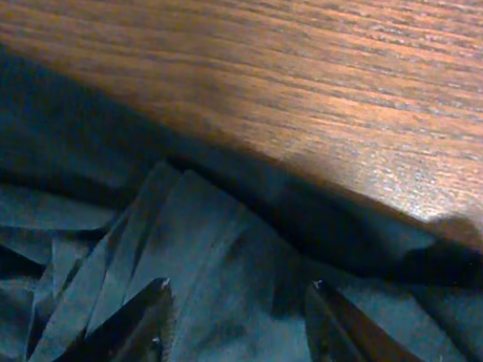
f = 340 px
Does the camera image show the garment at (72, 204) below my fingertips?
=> No.
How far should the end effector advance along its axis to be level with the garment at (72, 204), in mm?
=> 36 millimetres.
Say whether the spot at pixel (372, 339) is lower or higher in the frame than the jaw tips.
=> Lower.
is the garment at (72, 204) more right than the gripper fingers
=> No.
